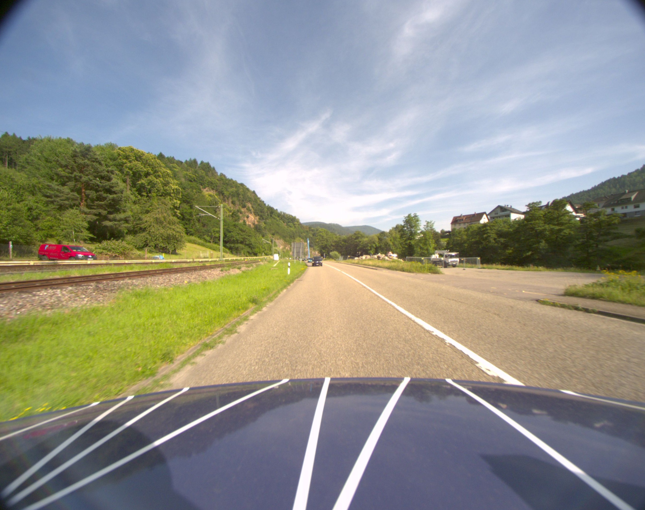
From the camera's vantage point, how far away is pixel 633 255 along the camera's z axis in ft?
189

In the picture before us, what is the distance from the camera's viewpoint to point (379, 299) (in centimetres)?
920

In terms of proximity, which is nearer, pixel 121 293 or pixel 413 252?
pixel 121 293

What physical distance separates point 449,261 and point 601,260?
62.7 meters

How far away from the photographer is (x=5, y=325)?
15.2ft

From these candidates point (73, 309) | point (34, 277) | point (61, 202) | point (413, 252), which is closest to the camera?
point (73, 309)

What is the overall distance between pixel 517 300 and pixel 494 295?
4.29 feet

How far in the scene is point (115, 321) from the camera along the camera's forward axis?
5.89 m

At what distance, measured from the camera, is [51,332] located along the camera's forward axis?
4.79 meters

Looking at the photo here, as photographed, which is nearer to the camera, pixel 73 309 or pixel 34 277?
pixel 73 309

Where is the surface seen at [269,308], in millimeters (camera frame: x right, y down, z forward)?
(-1827, 1878, 8264)

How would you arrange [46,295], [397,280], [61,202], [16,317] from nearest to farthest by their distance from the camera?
[16,317]
[46,295]
[397,280]
[61,202]

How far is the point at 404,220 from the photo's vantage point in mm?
70750

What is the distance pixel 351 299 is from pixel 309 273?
16552 millimetres

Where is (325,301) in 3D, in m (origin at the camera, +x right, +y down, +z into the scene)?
(0.15, 1.78, 9.02)

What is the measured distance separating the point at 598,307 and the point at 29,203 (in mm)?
52712

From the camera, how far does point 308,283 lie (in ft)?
50.8

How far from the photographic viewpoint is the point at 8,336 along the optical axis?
4285 mm

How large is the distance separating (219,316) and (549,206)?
98249 millimetres

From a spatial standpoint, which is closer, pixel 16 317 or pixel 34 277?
pixel 16 317

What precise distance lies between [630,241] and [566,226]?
89.4 ft

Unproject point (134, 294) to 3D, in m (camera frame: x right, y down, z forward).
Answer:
(-6.19, 1.31, 7.90)

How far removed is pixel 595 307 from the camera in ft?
20.3
